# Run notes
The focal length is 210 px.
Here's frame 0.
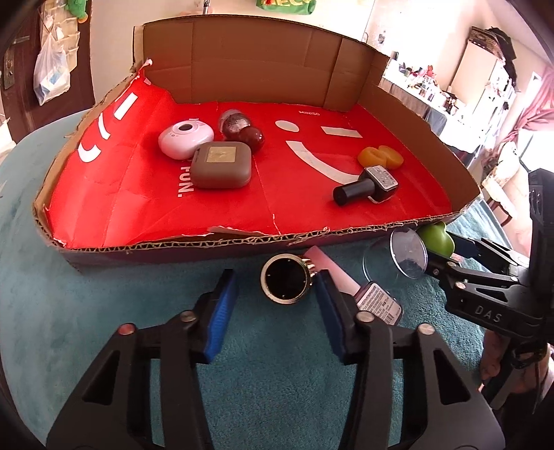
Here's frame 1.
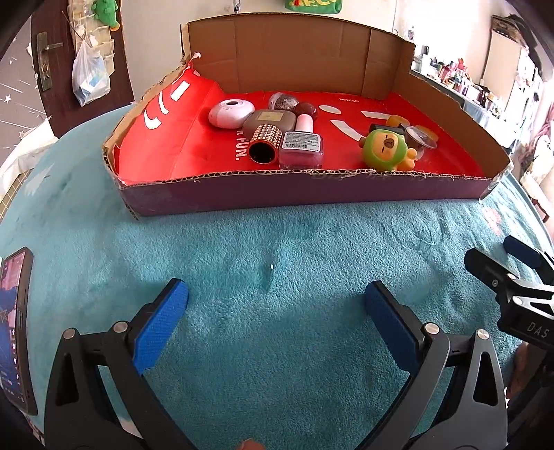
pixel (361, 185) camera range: 0.125 m
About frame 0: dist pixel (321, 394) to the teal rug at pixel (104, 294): 0.144 m
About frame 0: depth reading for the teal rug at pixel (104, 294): 0.097 m
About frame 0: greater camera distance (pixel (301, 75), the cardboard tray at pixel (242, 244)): Pixel (301, 75)
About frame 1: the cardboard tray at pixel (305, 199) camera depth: 0.138 m
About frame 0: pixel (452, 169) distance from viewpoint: 0.179 m
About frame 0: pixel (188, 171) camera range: 0.172 m
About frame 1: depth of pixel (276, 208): 0.146 m
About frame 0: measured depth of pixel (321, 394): 0.089 m
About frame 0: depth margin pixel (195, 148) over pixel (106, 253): 0.090 m
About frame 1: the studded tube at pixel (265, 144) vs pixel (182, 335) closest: Pixel (182, 335)
